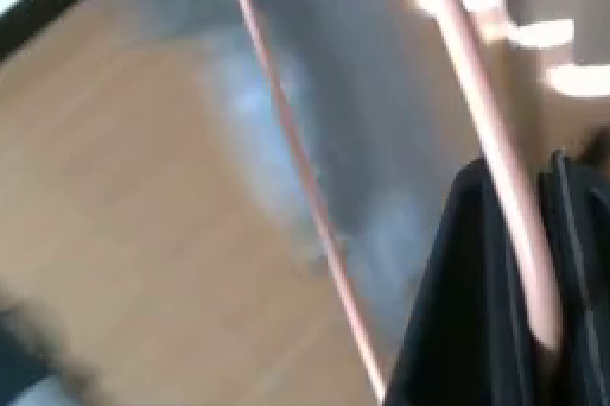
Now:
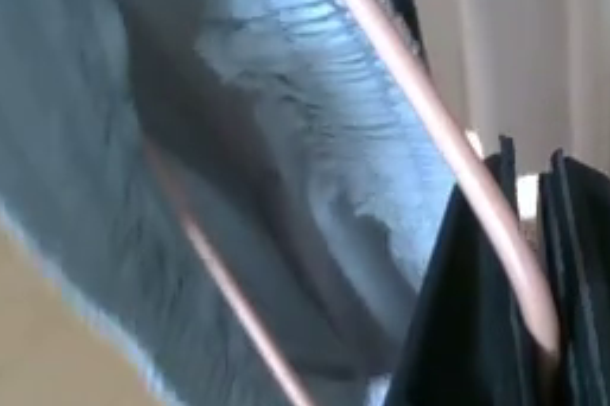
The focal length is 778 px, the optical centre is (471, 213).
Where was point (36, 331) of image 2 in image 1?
[154, 153]
